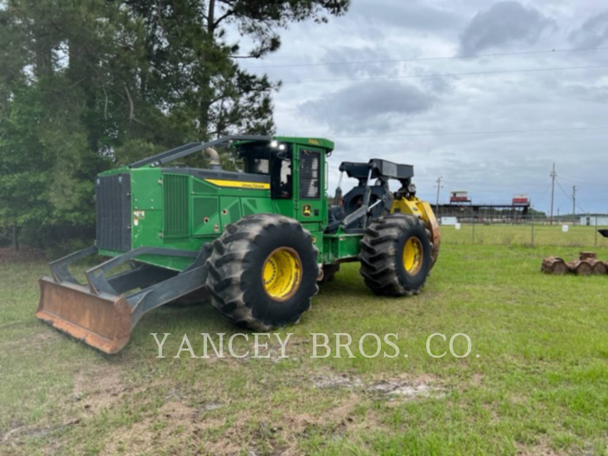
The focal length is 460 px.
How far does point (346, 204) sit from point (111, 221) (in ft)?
16.0

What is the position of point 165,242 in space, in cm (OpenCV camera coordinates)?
(-172, 18, 575)

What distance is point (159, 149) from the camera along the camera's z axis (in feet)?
35.4

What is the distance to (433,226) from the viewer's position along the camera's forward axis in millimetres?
9273

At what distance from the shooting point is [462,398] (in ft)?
12.4

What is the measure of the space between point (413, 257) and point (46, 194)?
8291mm

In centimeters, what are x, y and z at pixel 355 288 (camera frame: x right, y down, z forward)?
(98, 115, 880)

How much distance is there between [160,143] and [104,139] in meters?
1.68

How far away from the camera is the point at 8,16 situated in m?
9.70

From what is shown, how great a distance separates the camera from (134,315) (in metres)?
4.70

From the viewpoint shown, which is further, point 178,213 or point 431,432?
point 178,213

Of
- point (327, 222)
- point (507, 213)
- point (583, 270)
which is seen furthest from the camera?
point (507, 213)

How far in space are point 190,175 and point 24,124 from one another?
717cm

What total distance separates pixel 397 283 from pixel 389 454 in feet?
15.4

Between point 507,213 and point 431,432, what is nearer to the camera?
point 431,432

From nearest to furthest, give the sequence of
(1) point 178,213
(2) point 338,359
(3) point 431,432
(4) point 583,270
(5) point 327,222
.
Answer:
(3) point 431,432 → (2) point 338,359 → (1) point 178,213 → (5) point 327,222 → (4) point 583,270

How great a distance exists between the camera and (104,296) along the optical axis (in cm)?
490

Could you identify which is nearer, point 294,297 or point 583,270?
point 294,297

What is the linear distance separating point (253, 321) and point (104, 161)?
8106 mm

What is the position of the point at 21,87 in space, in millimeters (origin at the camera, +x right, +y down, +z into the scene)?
(-6576, -3276, 10734)

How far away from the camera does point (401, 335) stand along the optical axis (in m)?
5.50

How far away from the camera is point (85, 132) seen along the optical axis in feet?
36.1

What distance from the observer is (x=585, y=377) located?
413cm
